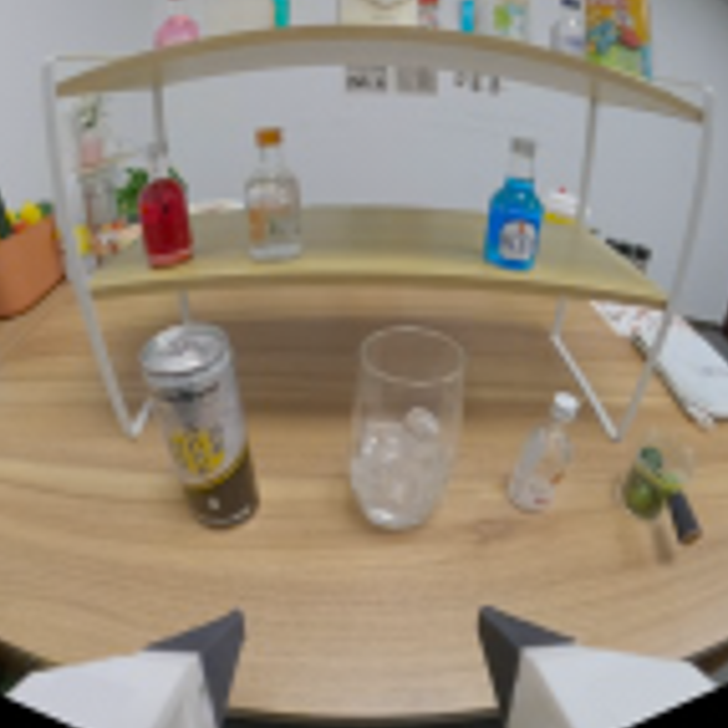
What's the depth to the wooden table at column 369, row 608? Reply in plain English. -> I'd say 25.5 centimeters.
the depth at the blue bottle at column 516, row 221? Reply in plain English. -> Approximately 29.1 centimeters.
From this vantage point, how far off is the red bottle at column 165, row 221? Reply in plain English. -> The depth is 29.3 centimeters.
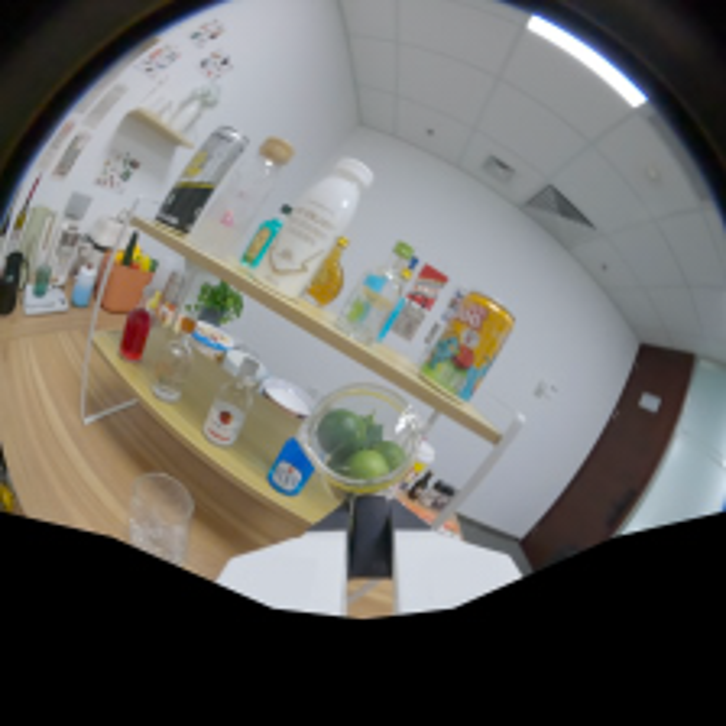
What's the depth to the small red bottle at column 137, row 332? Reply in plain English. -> I'd say 26.0 centimeters.
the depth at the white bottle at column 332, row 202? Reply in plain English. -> Approximately 21.8 centimeters.
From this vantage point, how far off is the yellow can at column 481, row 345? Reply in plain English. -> The depth is 22.3 centimeters.
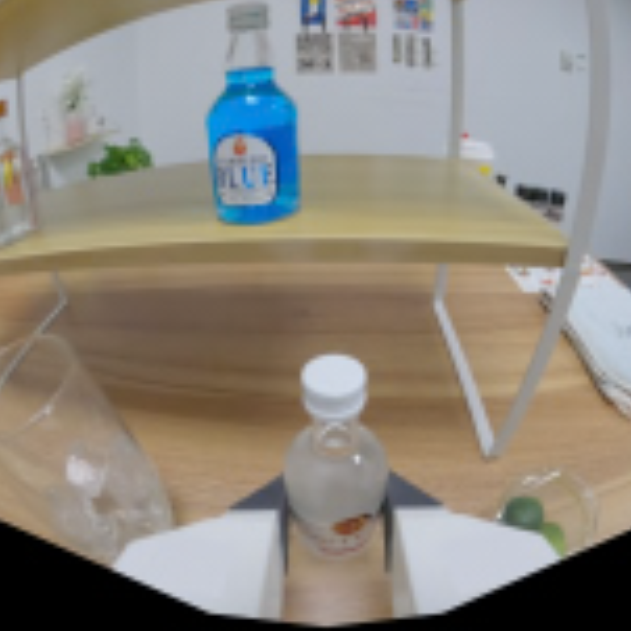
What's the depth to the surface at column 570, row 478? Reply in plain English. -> I'd say 14.9 centimeters.
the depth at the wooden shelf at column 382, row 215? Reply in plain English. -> Approximately 15.8 centimeters.
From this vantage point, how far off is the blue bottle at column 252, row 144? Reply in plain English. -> The depth is 13.0 centimeters.
